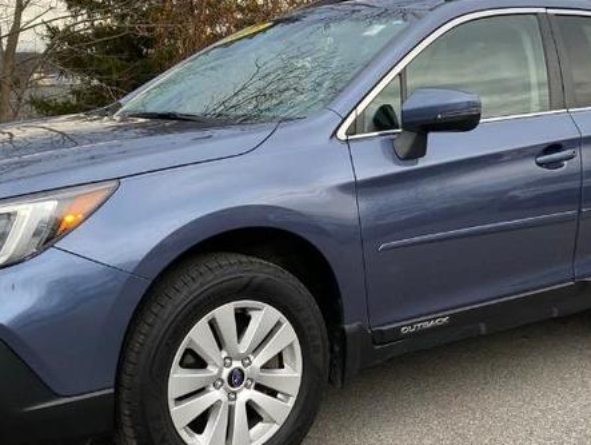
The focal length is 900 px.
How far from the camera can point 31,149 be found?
3079 millimetres

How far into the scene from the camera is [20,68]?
13712mm

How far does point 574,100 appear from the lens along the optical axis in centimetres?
394

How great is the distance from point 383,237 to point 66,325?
119 centimetres

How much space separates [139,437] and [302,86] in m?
1.50

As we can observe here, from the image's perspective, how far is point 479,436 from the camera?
3417 millimetres

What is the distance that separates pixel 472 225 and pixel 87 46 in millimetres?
11597

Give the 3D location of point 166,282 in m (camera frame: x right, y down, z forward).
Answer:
(-0.40, 0.19, 2.77)

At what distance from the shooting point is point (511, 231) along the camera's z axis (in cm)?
359

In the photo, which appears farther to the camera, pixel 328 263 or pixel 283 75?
pixel 283 75

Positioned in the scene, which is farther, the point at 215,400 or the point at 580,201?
the point at 580,201

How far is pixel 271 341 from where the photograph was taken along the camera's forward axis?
2.95 m

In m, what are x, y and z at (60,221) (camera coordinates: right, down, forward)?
(-0.67, 0.00, 2.59)

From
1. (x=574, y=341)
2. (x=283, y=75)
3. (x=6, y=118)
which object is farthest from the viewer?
(x=6, y=118)

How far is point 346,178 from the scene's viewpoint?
312 centimetres

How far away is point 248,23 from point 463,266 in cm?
1203

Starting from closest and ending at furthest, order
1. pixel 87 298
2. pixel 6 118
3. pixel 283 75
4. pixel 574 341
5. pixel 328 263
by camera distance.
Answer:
pixel 87 298, pixel 328 263, pixel 283 75, pixel 574 341, pixel 6 118

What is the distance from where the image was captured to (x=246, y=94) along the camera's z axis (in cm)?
365

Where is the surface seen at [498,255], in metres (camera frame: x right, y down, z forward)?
(0.82, 0.13, 3.57)

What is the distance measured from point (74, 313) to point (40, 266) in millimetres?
162

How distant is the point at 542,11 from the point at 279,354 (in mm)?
2038

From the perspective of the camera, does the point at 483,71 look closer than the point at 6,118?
Yes

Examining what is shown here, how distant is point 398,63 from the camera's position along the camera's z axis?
3387mm
